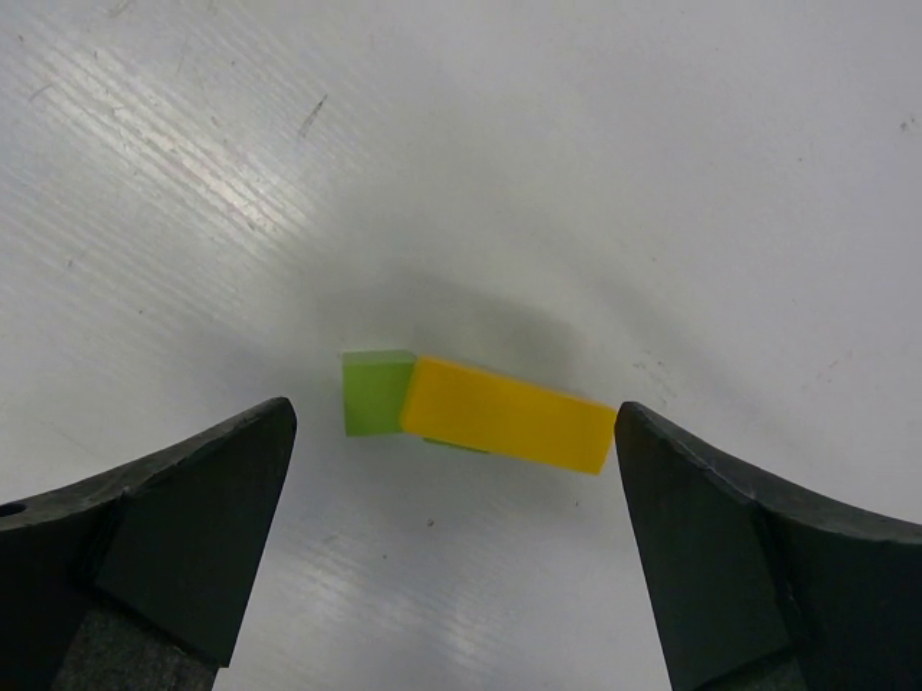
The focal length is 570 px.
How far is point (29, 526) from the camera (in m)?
0.067
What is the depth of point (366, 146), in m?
0.203
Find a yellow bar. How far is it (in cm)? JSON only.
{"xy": [466, 406], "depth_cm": 18.9}
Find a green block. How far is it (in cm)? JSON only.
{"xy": [376, 375], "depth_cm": 19.2}
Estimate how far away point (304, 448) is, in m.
0.214
